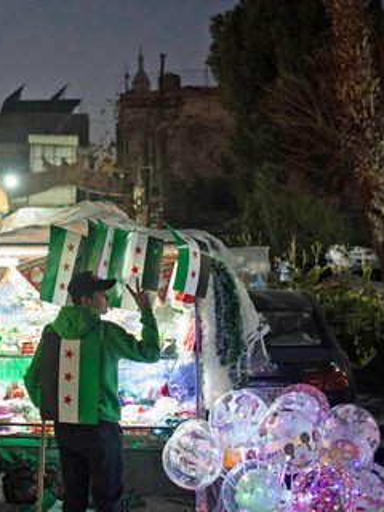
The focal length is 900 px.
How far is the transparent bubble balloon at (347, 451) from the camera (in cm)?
596.5
